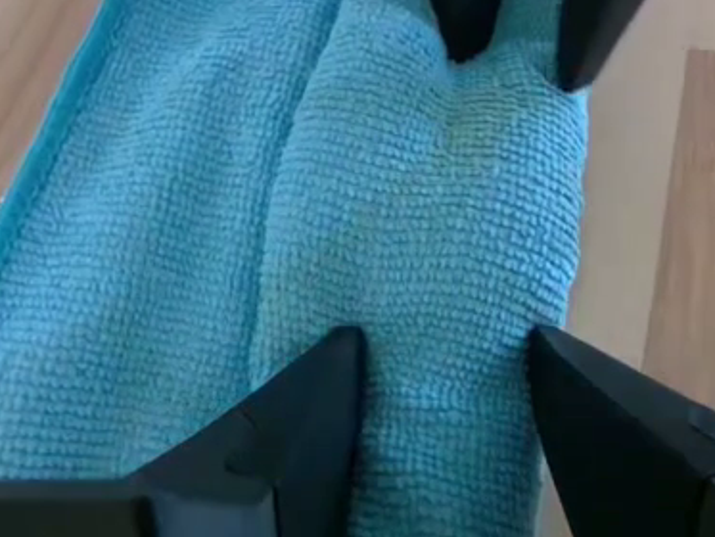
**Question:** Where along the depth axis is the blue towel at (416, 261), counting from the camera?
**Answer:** 107 millimetres or so.

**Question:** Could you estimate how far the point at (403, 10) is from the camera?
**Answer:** Somewhere near 125 millimetres.

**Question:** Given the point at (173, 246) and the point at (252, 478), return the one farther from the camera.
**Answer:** The point at (173, 246) is further away.

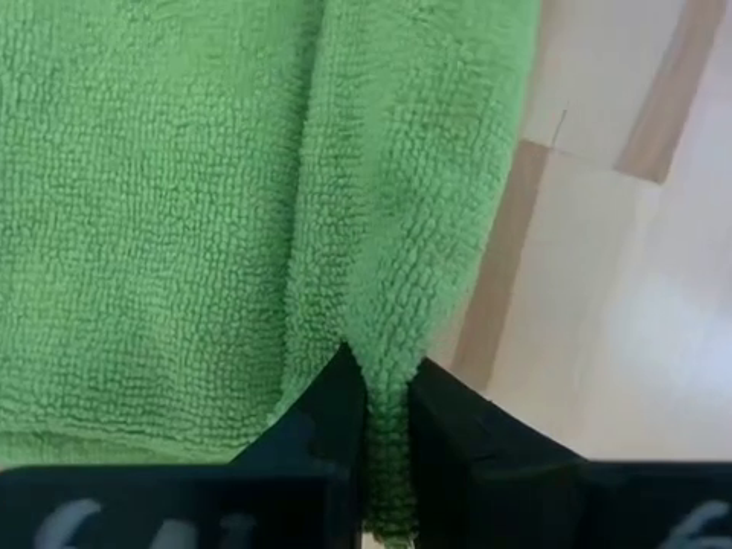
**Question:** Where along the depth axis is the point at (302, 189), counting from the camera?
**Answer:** 110 millimetres or so.

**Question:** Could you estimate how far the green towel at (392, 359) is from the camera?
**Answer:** Somewhere near 90 millimetres.

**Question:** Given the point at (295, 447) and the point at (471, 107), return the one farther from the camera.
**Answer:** The point at (471, 107) is further away.

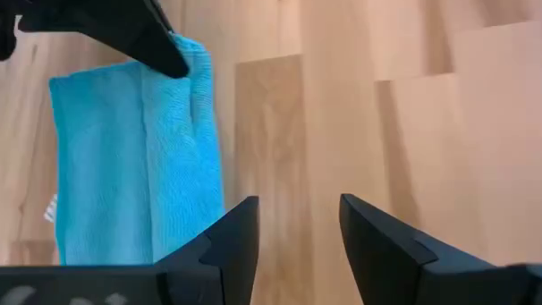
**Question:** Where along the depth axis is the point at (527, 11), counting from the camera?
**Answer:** 169 millimetres or so.

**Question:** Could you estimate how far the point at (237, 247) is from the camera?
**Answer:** Somewhere near 69 millimetres.

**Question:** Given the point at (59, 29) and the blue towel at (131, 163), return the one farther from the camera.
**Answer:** The blue towel at (131, 163) is further away.

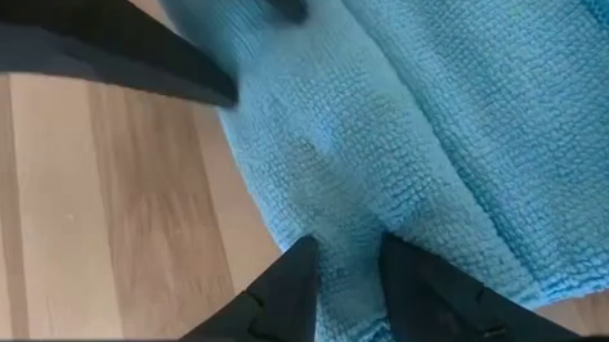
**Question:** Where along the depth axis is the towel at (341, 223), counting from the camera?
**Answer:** 110 millimetres or so.

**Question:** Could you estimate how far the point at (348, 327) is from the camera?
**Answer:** Somewhere near 101 millimetres.

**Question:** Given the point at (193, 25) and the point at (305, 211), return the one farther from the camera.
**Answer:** The point at (193, 25) is further away.

